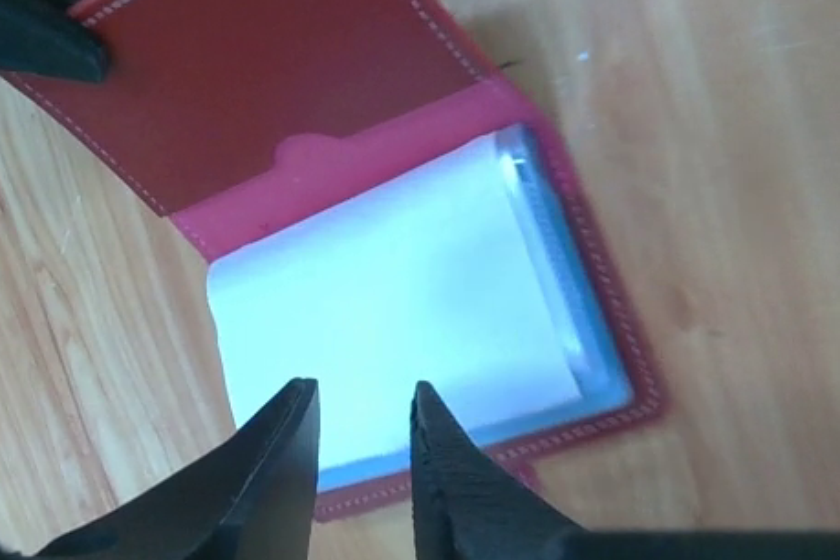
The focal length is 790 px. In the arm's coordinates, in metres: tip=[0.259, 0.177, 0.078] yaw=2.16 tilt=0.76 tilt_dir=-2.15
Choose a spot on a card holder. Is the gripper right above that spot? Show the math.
Card holder: pixel (302, 79)
Going straight down, the gripper lands at: (432, 344)
Offset right in the image ~ -0.025 m
Offset up in the image ~ 0.062 m
Image right, in the arm's axes = (cos(yaw), sin(yaw)) = (cos(2.16), sin(2.16)) = (-0.556, 0.831)
Image up, in the arm's axes = (-sin(yaw), cos(yaw)) = (-0.831, -0.556)
Move = offset right * image right + offset up * image up = -0.025 * (-0.556, 0.831) + 0.062 * (-0.831, -0.556) = (-0.038, -0.055) m
New position = tip + move = (0.259, 0.177) + (-0.038, -0.055) = (0.221, 0.122) m
Length of the move = sqrt((-0.038)**2 + (-0.055)**2) = 0.067 m
Lined up (within 0.02 m)? 0.067 >= 0.02, so no
